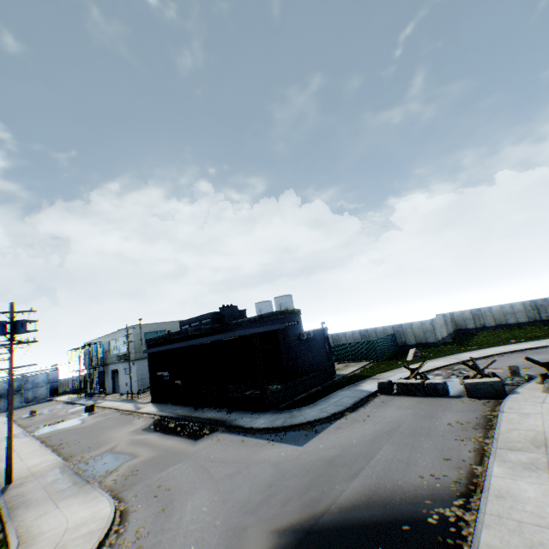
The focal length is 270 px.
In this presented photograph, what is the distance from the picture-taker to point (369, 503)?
8.45 meters

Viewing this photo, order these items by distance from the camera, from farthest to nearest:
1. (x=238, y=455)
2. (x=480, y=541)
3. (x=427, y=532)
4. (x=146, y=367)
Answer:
(x=146, y=367) → (x=238, y=455) → (x=427, y=532) → (x=480, y=541)

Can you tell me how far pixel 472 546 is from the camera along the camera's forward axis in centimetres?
616

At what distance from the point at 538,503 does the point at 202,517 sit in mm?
9715

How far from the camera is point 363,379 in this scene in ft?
80.0

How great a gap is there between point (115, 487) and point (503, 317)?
48.2 meters

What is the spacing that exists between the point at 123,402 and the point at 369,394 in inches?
1239

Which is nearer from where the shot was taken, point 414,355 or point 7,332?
point 7,332

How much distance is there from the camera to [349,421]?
607 inches

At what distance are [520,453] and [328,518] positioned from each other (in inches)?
272

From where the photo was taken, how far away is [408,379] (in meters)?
20.4

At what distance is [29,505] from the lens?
11914mm

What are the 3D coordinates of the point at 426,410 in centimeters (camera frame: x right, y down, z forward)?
(832, 743, 1501)

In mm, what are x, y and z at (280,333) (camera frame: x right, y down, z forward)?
(569, 5201, 24297)

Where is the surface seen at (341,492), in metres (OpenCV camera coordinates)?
(2.27, 7.34, 9.23)

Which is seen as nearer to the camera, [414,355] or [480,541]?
[480,541]

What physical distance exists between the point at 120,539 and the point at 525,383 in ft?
68.4

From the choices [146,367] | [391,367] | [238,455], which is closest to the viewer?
[238,455]

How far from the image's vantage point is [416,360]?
28125 mm

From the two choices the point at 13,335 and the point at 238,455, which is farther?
the point at 13,335

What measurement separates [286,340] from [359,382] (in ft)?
23.2

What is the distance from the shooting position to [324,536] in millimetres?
7488

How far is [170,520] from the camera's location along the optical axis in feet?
31.0
